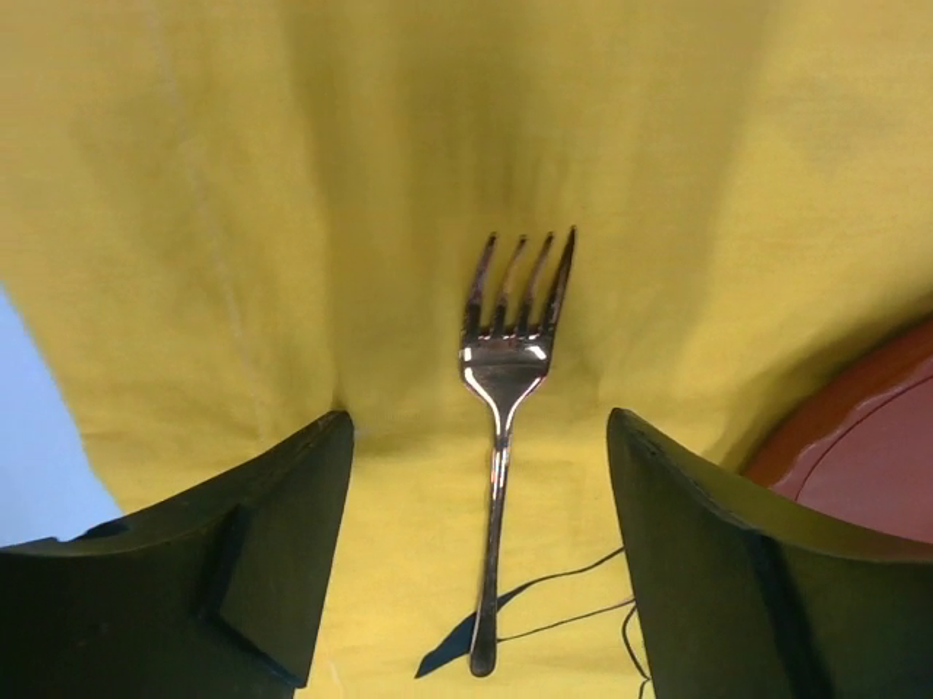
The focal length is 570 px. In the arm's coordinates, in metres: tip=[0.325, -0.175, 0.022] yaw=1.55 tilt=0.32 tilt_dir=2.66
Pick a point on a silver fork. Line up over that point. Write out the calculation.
Silver fork: at (503, 356)
Spot straight below the gripper: (475, 414)
Offset right in the picture ≈ 0.008 m
Offset up in the picture ≈ 0.019 m
Picture right, in the arm's axes = (cos(yaw), sin(yaw)) = (cos(1.55), sin(1.55)) = (0.021, 1.000)
Picture up, in the arm's axes = (-sin(yaw), cos(yaw)) = (-1.000, 0.021)
Move = offset right · picture right + offset up · picture up = 0.008 · (0.021, 1.000) + 0.019 · (-1.000, 0.021) = (-0.019, 0.008) m
Target = tip + move = (0.325, -0.175) + (-0.019, 0.008) = (0.306, -0.167) m
Length of the move = √((-0.019)² + 0.008²) = 0.021 m
Lined up before the move (within 0.02 m)? 0.021 ≥ 0.02, so no
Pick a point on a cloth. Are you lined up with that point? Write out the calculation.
Cloth: at (257, 192)
Spot straight below the gripper: (475, 414)
Offset right in the picture ≈ -0.042 m
Offset up in the picture ≈ 0.063 m
Picture right, in the arm's axes = (cos(yaw), sin(yaw)) = (cos(1.55), sin(1.55)) = (0.021, 1.000)
Picture up, in the arm's axes = (-sin(yaw), cos(yaw)) = (-1.000, 0.021)
Move = offset right · picture right + offset up · picture up = -0.042 · (0.021, 1.000) + 0.063 · (-1.000, 0.021) = (-0.064, -0.041) m
Target = tip + move = (0.325, -0.175) + (-0.064, -0.041) = (0.261, -0.216) m
Length of the move = √((-0.064)² + (-0.041)²) = 0.076 m
Lined up (within 0.02 m)? 0.076 ≥ 0.02, so no
